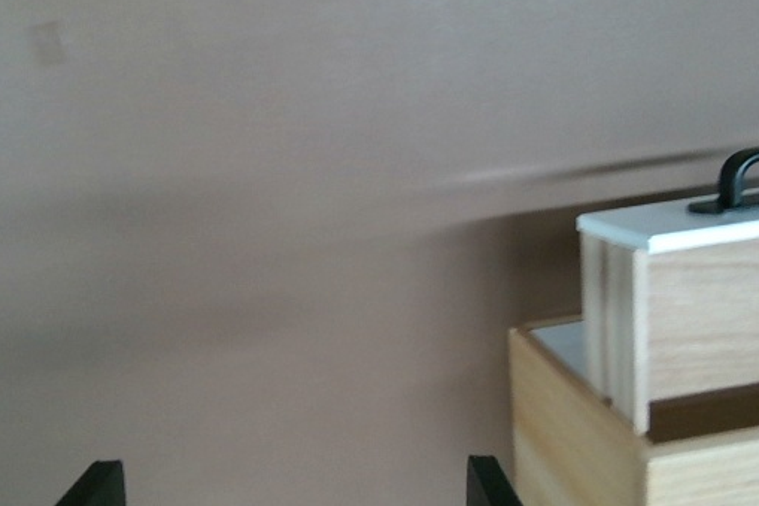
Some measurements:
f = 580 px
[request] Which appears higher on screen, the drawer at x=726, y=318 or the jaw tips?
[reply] The drawer at x=726, y=318 is higher in the photo.
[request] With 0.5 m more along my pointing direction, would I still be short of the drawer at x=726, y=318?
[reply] no
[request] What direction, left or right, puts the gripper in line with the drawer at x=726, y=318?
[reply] For the drawer at x=726, y=318, it's right.
